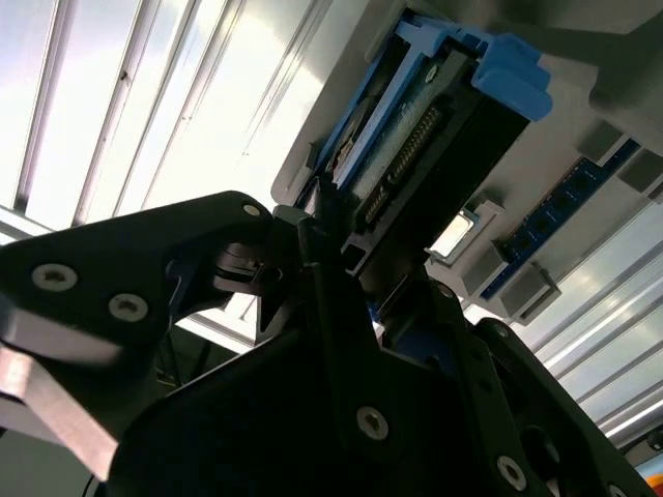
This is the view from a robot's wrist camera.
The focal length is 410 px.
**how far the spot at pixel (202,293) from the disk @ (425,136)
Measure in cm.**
6.6

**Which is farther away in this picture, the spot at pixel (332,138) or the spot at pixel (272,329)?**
spot at pixel (332,138)

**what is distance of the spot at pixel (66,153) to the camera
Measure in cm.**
27.0

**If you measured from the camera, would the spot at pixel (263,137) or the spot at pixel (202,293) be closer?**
spot at pixel (202,293)

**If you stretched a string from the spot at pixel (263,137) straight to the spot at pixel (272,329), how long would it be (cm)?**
18.3

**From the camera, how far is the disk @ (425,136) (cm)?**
9.9

